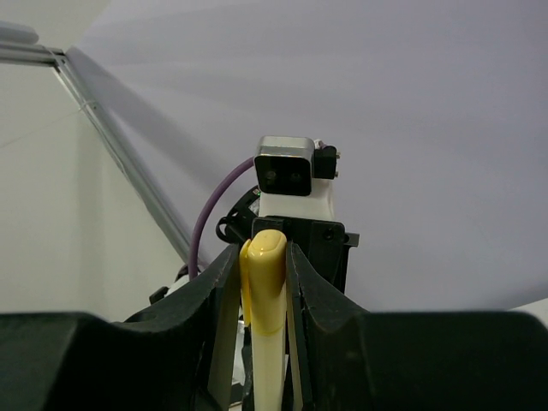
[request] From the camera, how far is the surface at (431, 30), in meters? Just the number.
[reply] 0.524
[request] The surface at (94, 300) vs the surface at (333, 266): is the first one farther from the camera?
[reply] Yes.
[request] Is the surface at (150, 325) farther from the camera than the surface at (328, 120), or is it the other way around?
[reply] surface at (328, 120)
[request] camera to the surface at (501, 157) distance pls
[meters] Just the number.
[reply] 0.556
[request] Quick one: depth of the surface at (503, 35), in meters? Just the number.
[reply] 0.501
